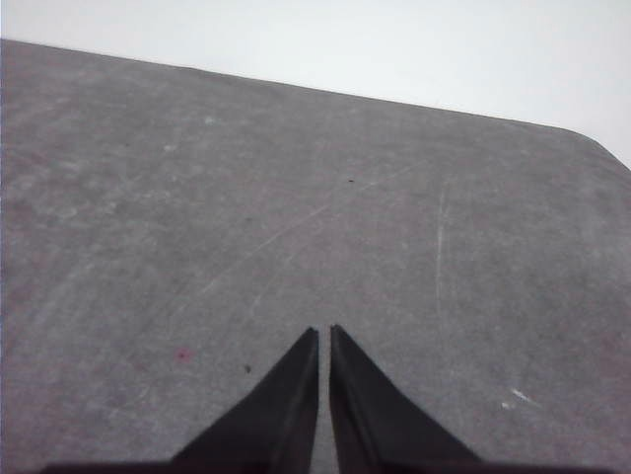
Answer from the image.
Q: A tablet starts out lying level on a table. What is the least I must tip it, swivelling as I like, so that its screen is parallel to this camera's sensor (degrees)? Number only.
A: 56
